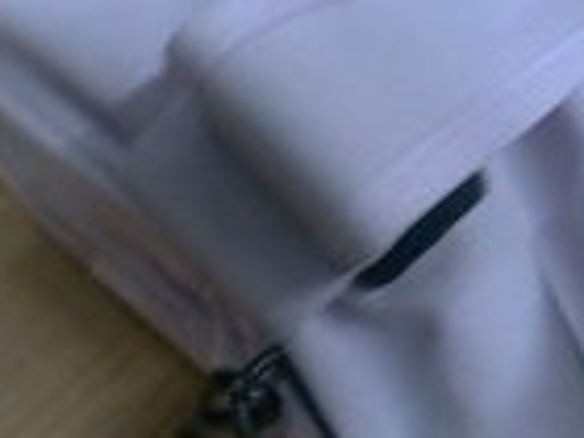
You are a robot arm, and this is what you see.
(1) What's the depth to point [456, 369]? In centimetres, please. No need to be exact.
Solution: It's roughly 10 centimeters from the lens.
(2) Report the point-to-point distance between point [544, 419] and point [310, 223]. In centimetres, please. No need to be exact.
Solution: Best guess: 3 centimeters.
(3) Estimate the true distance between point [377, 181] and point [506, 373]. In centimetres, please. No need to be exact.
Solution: It comes to 3 centimeters.
